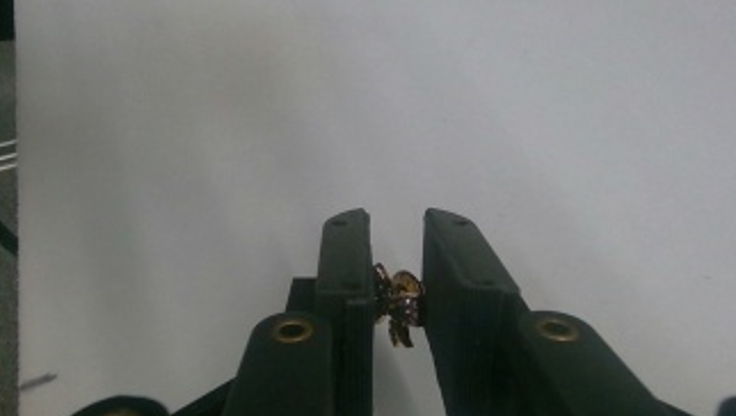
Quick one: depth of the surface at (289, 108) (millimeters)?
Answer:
171 millimeters
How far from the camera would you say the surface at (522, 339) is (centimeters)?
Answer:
6.8 centimeters
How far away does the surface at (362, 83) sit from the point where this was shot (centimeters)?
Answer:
18.0 centimeters
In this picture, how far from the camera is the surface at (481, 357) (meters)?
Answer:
0.076 meters
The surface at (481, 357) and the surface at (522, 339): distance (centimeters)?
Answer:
1.0 centimeters
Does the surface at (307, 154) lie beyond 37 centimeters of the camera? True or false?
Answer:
False
